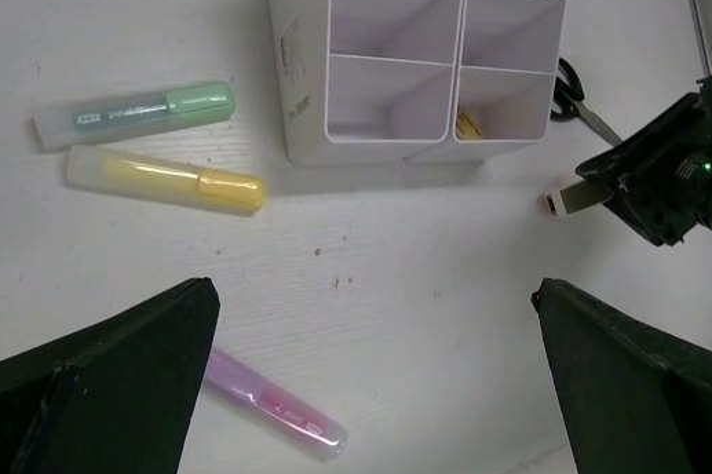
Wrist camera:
I need the approach-axis distance from the fingertips to the green highlighter located at (108, 120). Tell me briefly.
Approximately 17.4 centimetres.
Am I to the right of the pink highlighter located at (316, 430), meaning I should slide left?
yes
The yellow highlighter located at (95, 168), left of the hand or right of it? Tell me briefly.
Left, that's it.
Along the approach direction, how far is the yellow highlighter located at (95, 168) past the fingertips? Answer in a sentence.
It's 15.0 centimetres.
Do I correct left or right to get aligned with the green highlighter located at (108, 120)? Tell me briefly.
Looks like left.
How much more must the gripper move forward for its fingers to be level with the pink highlighter located at (316, 430)? Answer in a sentence.
That'd be 4.5 centimetres.
